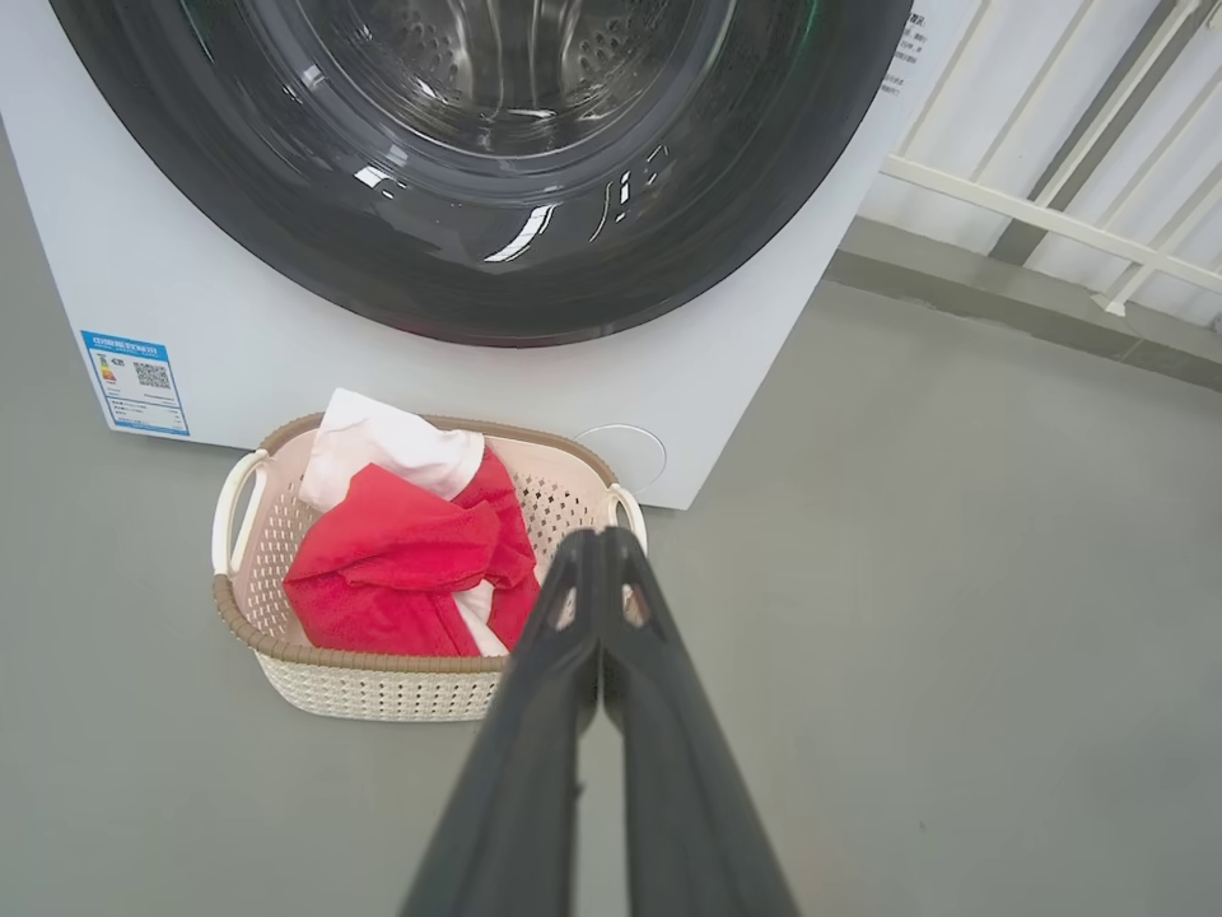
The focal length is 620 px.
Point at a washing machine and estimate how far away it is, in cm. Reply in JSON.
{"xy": [471, 208], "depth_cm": 46.6}
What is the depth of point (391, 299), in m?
0.471
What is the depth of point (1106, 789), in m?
0.662
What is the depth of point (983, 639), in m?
0.764
